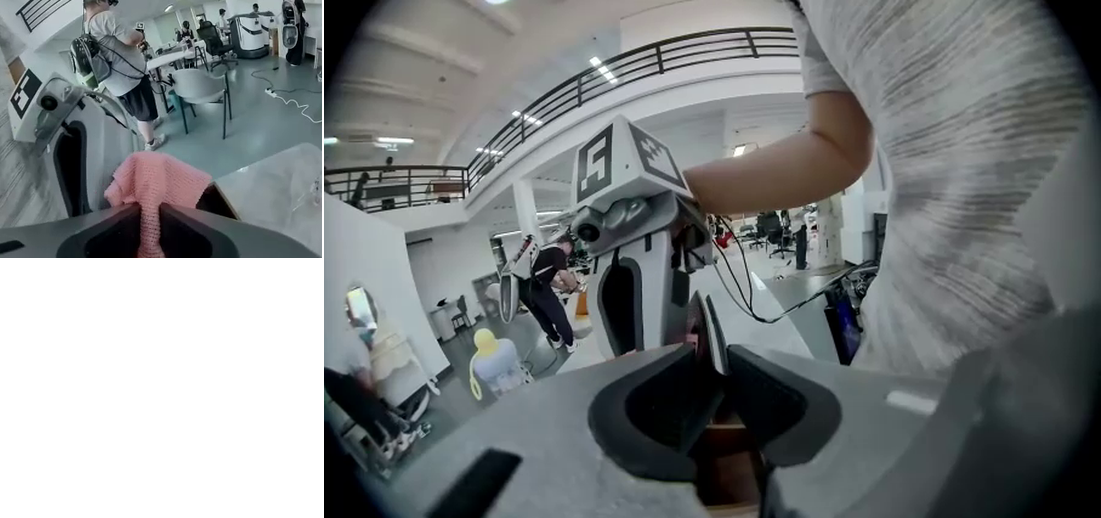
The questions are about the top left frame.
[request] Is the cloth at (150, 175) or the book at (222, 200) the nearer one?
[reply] The cloth is closer to the camera.
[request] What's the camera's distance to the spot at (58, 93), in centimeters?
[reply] The depth is 11.3 centimeters.
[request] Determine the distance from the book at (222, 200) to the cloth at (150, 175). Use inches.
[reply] Somewhere around 6.0 inches.
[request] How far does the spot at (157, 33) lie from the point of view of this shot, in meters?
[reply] About 6.195 meters.
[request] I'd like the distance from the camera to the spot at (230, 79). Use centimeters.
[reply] Around 236.6 centimeters.
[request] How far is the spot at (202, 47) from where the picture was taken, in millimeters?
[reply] 3146 millimeters or so.
